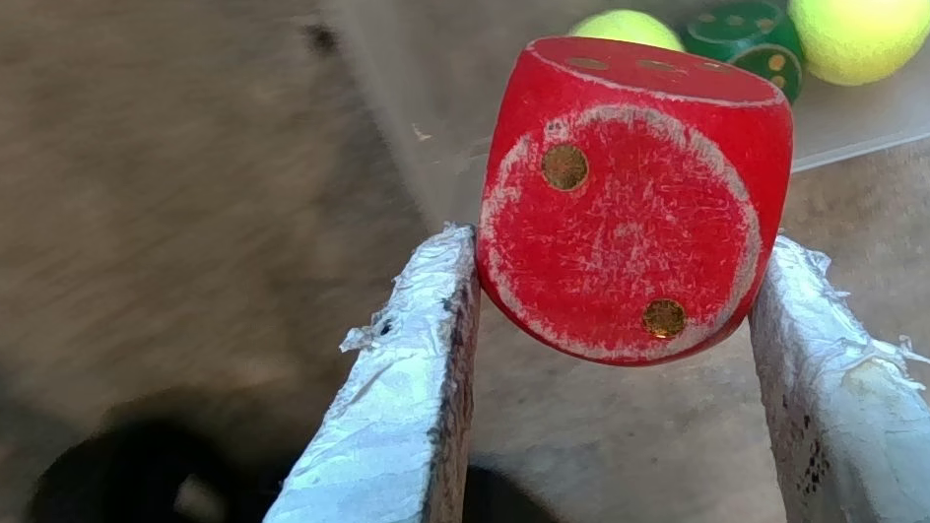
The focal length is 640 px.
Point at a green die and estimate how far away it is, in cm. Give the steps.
Location: (742, 33)
Endpoints: (702, 14), (801, 63)
Apparent size = √((801 − 702)² + (63 − 14)²) = 110 px
Actual size ≈ 5.4 cm
Depth = focal length × actual size ÷ apparent size = 640 × 5.4 ÷ 110 = 31.4 cm
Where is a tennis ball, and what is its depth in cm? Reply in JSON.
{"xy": [860, 1], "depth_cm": 27.6}
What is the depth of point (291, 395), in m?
0.472
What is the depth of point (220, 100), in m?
0.317
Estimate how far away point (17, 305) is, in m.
0.381
